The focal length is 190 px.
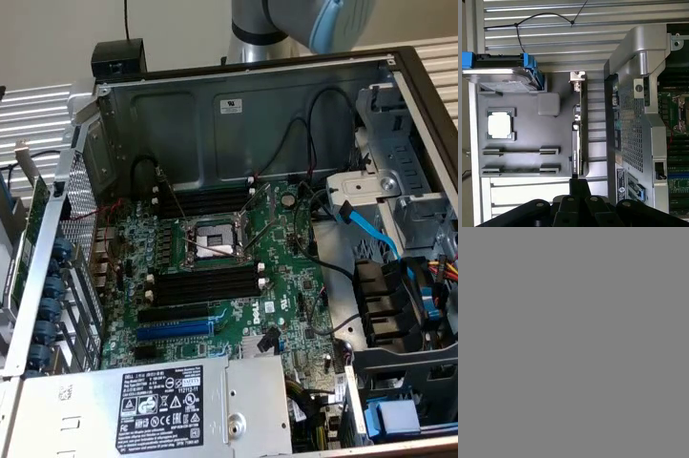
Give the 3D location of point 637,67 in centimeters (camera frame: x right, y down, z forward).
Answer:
(7.7, -5.7, 23.6)

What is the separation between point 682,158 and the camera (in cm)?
37.0

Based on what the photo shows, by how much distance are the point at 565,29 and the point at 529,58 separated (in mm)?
206

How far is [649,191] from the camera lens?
219 mm

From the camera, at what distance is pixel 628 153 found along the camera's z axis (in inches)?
11.48

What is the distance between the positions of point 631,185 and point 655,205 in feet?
0.44

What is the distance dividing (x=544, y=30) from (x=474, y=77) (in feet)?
0.67

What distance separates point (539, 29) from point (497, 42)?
93mm

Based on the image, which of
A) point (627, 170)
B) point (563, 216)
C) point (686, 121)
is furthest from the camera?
point (686, 121)

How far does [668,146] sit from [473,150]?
386mm

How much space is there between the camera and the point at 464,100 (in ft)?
3.89

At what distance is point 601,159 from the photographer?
379 mm

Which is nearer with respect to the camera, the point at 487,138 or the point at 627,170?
the point at 627,170

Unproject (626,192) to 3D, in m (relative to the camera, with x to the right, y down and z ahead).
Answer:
(0.097, 0.150, 0.357)

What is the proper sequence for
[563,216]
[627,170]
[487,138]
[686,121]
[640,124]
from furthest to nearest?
[686,121], [487,138], [627,170], [640,124], [563,216]

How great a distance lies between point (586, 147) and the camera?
378 mm

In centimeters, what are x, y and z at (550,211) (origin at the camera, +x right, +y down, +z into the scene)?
(-1.4, 5.5, 10.3)

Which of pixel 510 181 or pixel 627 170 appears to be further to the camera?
pixel 510 181

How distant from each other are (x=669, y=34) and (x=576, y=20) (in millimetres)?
224

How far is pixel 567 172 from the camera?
0.36 m

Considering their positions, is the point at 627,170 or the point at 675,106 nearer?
the point at 627,170

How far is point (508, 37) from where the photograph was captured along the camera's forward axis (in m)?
0.38

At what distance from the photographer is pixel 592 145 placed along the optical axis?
1.249ft
